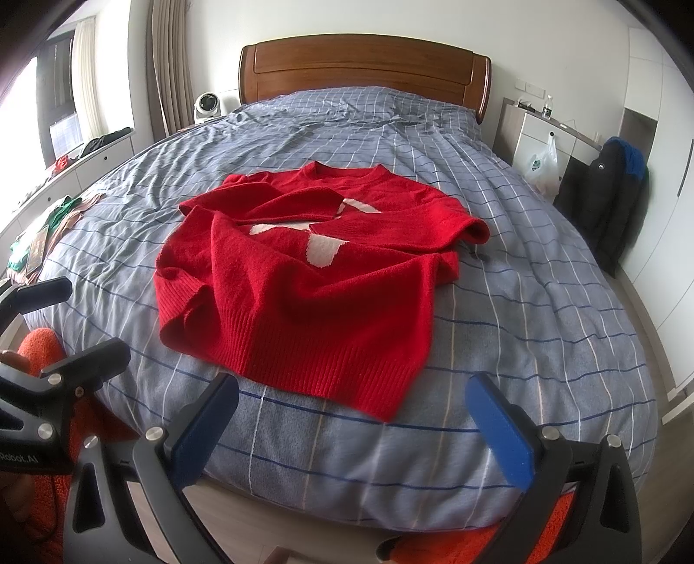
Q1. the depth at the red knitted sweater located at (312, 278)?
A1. 22.5 centimetres

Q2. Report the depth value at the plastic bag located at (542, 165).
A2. 112.4 centimetres

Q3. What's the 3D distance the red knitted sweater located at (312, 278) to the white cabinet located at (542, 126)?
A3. 173.0 centimetres

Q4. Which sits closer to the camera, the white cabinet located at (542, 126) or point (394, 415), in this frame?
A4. point (394, 415)

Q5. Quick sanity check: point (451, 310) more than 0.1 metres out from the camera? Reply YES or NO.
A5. YES

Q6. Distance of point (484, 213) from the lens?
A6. 41.8 centimetres

